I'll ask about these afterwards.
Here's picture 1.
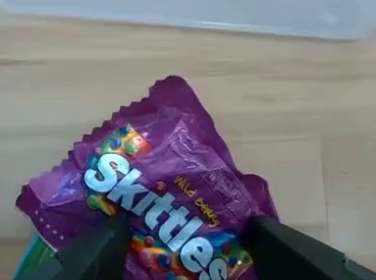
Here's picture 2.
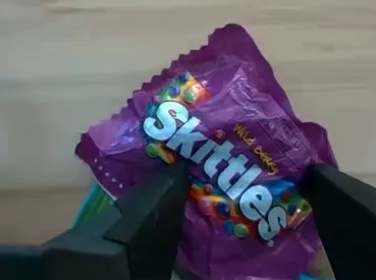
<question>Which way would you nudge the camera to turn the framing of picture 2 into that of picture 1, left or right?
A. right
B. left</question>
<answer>A. right</answer>
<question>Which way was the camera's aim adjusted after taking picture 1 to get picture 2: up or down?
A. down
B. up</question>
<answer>A. down</answer>
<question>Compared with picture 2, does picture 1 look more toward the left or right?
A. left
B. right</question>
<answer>B. right</answer>
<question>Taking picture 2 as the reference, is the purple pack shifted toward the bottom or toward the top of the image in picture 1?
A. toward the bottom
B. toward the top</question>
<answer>A. toward the bottom</answer>
